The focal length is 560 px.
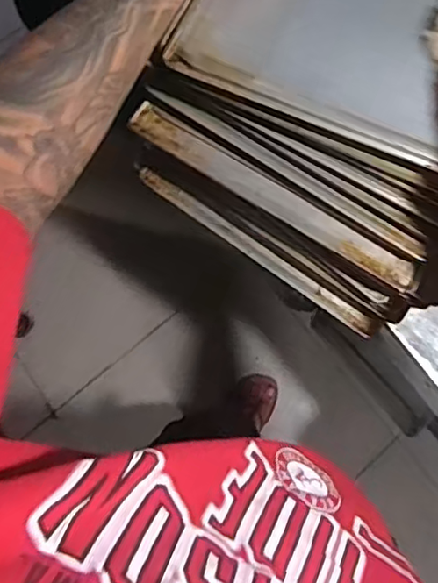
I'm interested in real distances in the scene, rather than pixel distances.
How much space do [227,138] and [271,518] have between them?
0.317 metres

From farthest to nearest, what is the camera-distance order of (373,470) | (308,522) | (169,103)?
(373,470) > (169,103) > (308,522)

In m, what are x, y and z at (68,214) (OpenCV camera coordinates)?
(-0.383, -0.214, 1.542)

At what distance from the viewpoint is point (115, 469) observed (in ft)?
1.147

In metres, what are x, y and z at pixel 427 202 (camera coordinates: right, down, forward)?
(0.184, -0.077, 0.475)

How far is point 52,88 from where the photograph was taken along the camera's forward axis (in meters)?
0.364

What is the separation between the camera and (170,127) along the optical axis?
574 millimetres

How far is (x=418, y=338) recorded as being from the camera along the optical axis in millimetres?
714

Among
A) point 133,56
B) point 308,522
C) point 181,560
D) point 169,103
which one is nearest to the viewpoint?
point 181,560

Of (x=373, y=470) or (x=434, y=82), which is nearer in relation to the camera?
(x=434, y=82)

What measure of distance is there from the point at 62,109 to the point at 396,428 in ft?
3.999

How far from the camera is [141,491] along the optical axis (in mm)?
364

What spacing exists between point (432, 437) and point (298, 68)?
1086 millimetres

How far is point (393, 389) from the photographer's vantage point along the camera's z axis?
1.382m

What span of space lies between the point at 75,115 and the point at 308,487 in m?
0.331

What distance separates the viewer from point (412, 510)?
1.351m

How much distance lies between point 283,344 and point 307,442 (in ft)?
0.787

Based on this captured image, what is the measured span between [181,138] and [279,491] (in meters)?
0.330

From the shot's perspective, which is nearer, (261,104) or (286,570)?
(286,570)

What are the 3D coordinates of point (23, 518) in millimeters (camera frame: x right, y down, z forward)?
(-81, 93, 293)

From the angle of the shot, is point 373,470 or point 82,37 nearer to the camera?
point 82,37

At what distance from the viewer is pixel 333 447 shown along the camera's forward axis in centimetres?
148.2

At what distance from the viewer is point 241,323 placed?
153.1cm
